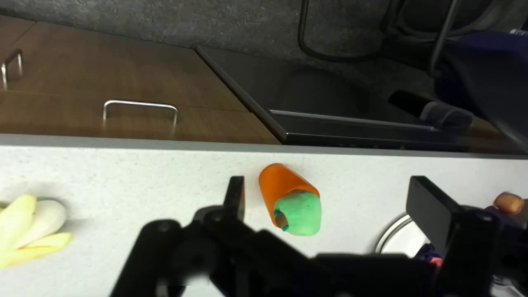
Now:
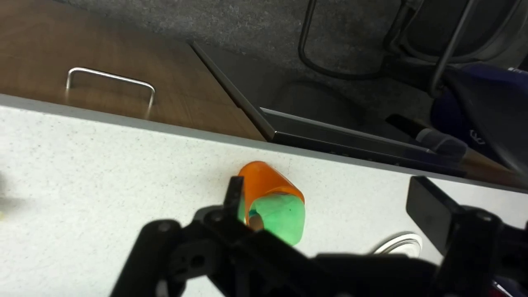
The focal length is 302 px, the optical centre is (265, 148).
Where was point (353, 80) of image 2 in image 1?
[354, 62]
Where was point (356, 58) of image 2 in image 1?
[356, 41]
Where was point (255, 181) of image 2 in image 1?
[274, 183]
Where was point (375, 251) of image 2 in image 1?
[387, 230]
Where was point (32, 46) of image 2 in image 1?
[63, 81]
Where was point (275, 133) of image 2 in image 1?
[287, 134]
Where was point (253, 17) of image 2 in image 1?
[251, 13]
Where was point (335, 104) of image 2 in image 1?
[339, 93]
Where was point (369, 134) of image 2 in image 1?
[374, 120]
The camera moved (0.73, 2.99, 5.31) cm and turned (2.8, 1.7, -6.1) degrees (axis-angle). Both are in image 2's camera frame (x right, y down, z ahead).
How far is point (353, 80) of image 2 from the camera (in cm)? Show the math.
Same point in image 1: (354, 62)
Lens distortion: small
Without the rotation = (354, 62) rotated by (-2.8, -1.7, 6.1) degrees = (351, 88)
Shift in y = 88 - 80 = 8 px, too small to triangulate
Depth: about 152.2 cm
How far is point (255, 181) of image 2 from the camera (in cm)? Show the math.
Same point in image 1: (274, 183)
Lens distortion: small
Without the rotation = (274, 183) rotated by (-2.8, -1.7, 6.1) degrees = (260, 198)
Shift in y = 198 - 181 = 17 px
Pixels from centre = 198 - 148 = 50 px
Depth = (focal length * move down - pixels from centre * move ahead) / shift = (302 * 2.99 - 50 * 5.31) / 17 = (902.98 - 265.5) / 17 = 637.48 / 17 = 37.5 cm
